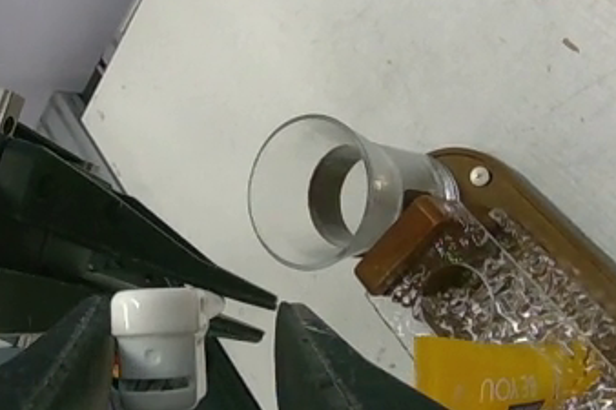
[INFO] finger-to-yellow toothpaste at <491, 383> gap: 7.6 in
